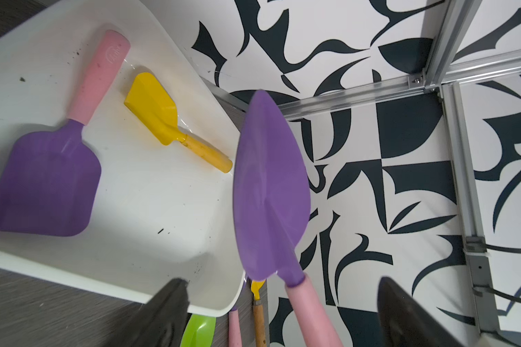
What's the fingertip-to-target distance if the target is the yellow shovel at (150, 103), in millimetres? 282
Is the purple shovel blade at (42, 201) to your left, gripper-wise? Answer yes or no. yes
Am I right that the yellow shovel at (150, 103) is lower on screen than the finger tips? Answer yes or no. no
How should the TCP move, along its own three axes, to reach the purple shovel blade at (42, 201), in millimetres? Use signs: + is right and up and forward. -202, -30, 100
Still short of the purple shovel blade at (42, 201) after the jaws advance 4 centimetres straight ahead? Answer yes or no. yes
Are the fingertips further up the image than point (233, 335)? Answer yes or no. yes
